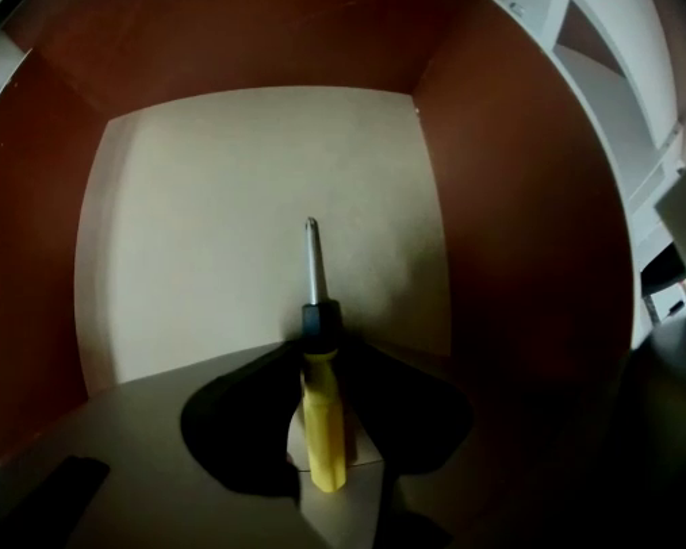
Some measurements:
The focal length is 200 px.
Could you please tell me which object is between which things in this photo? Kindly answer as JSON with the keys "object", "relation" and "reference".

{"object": "screwdriver", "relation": "between", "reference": "black gripper fingers"}

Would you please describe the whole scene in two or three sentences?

A screwdriver with a yellow handle, a black collar and a metal shaft is between two black gripper fingers. Below it is what looks like an open drawer with reddish-brown sides and a pale, otherwise empty bottom. Some white structures can be seen at the right edge.

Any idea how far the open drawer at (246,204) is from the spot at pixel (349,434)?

16.4 cm.

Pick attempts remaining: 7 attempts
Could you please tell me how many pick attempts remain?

7 attempts

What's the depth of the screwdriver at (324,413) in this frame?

10.9 cm.

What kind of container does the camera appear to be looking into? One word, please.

Drawer

